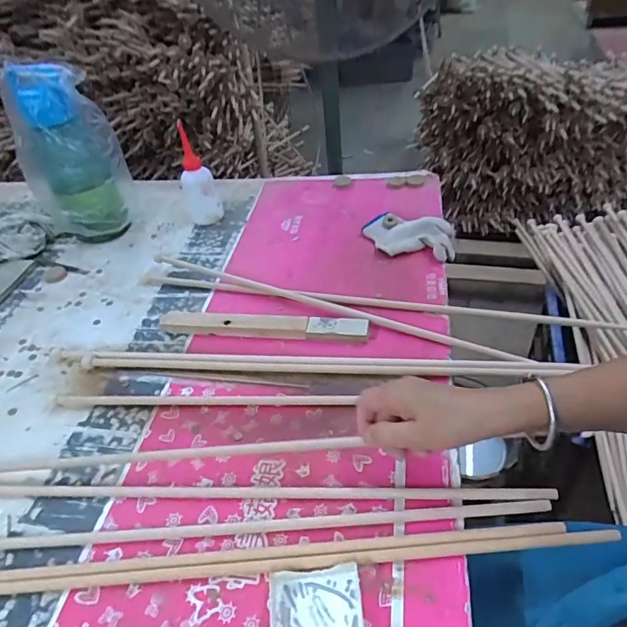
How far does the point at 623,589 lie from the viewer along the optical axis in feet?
1.196

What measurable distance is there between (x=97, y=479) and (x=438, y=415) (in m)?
0.367

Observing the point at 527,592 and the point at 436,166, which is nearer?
the point at 527,592

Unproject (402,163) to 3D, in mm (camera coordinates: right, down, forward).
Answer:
(509, -854, 2692)

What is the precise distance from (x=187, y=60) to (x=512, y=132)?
38.91 inches

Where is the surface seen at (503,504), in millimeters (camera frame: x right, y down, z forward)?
(177, 178, 427)

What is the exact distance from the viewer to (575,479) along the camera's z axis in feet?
2.869

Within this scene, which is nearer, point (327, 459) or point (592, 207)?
point (327, 459)

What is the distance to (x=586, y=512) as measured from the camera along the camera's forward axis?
2.885 ft

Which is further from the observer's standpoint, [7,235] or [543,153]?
[543,153]

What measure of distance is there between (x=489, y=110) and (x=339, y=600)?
1.471 meters

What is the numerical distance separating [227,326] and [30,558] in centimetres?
33.0

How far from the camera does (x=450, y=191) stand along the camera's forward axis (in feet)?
5.410

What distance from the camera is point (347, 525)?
431mm

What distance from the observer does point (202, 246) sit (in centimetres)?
83.4

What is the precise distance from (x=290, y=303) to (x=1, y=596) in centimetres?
44.7

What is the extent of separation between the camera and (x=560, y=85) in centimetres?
138.2

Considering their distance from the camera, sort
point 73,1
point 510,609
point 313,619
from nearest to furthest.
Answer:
point 313,619, point 510,609, point 73,1

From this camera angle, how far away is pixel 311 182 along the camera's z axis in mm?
955

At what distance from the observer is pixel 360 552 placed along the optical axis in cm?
41.0

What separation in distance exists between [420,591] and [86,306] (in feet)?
2.026

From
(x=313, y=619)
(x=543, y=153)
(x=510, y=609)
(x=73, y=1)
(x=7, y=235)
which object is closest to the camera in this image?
(x=313, y=619)

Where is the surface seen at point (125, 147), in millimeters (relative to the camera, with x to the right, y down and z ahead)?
(-561, -495, 1429)
